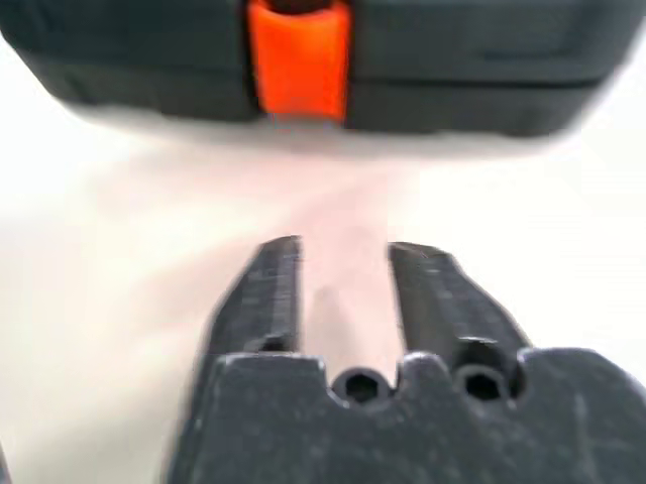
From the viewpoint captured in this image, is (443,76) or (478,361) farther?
(443,76)

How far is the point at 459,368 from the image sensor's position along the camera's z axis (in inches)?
2.59

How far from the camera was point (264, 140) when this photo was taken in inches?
6.30

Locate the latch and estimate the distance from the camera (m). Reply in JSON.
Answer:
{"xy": [297, 56], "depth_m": 0.121}

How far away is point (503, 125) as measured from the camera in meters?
0.14

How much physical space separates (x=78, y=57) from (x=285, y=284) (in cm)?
12.7

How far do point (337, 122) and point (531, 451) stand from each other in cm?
14.0

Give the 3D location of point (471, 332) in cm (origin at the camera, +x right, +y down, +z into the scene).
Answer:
(2.6, 1.5, 6.6)

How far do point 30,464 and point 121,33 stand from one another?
5.18 inches

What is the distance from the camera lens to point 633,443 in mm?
46

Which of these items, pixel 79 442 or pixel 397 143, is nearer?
pixel 79 442

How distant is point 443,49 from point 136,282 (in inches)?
4.82

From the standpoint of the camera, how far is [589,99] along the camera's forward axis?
0.442 ft

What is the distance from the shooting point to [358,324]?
115 millimetres

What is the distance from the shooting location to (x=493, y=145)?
0.525 feet

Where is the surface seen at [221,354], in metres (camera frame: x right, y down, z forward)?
(-0.015, 0.018, 0.063)

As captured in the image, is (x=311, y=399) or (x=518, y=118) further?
(x=518, y=118)

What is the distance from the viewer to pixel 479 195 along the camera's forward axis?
0.479 feet
